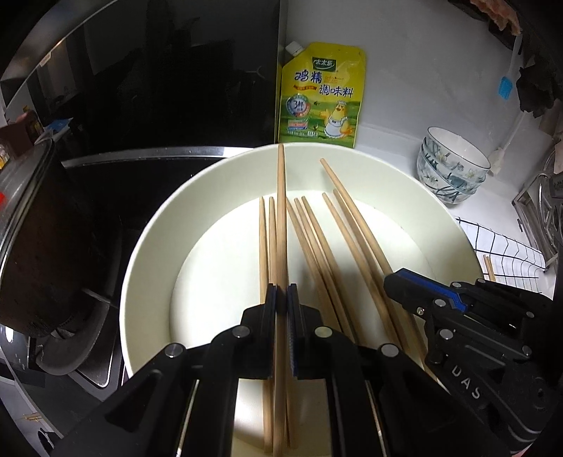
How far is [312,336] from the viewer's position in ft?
0.254

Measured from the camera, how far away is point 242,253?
19.2 cm

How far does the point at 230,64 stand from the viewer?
19.1 cm

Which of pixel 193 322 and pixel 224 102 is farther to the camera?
pixel 224 102

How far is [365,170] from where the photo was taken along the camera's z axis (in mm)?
204

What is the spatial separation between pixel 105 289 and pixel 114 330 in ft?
0.142

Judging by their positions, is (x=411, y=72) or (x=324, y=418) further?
(x=411, y=72)

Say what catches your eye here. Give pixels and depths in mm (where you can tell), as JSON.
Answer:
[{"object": "yellow seasoning pouch", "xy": [322, 95], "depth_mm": 267}, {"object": "dark pot", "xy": [32, 239]}, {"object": "wide white basin", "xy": [148, 246], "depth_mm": 135}]

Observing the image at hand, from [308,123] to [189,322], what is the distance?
0.301 meters

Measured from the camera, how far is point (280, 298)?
0.398 feet

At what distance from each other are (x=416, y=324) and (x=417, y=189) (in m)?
0.130

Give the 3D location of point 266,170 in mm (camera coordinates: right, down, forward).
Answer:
(-14, -64, 204)

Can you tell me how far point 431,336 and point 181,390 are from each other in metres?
0.107

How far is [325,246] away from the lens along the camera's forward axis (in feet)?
0.639

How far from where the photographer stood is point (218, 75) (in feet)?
0.668

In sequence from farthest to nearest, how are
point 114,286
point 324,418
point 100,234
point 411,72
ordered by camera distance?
point 411,72, point 100,234, point 114,286, point 324,418

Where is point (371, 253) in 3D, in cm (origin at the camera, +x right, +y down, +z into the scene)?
(8.6, 1.7, 19.4)

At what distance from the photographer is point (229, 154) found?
29.6cm
